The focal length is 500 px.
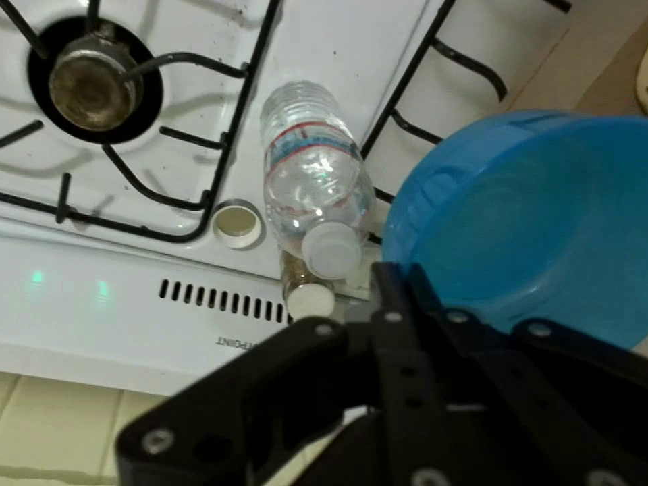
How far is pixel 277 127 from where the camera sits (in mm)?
317

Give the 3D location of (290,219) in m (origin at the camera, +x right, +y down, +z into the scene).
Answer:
(-0.018, -0.012, 0.257)

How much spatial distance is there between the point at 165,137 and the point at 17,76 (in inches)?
4.61

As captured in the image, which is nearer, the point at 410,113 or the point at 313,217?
the point at 313,217

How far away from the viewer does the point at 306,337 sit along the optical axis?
116 mm

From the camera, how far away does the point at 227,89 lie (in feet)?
1.320

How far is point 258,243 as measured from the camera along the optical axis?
1.510 feet

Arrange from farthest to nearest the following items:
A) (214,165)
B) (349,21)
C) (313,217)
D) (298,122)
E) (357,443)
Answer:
(214,165) → (349,21) → (298,122) → (313,217) → (357,443)

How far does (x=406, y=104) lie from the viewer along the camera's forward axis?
39.7 cm

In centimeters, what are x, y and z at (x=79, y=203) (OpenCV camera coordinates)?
(-21.7, -3.5, 43.1)

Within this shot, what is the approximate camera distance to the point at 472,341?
118mm

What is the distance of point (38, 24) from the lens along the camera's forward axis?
0.356 m

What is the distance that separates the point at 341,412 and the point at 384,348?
0.029 metres

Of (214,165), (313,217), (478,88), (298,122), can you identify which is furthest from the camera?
(214,165)

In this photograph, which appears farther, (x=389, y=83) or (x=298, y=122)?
(x=389, y=83)

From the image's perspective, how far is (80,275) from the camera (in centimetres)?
42.3

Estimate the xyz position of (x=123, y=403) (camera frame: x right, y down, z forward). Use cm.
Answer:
(-16.9, 13.6, 41.0)

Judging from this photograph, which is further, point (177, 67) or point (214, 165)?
point (214, 165)

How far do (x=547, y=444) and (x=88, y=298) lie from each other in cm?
40.7

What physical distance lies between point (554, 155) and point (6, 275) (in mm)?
412

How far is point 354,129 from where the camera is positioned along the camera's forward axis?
1.340 ft

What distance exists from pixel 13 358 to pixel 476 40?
0.427 m

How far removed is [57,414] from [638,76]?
18.17 inches
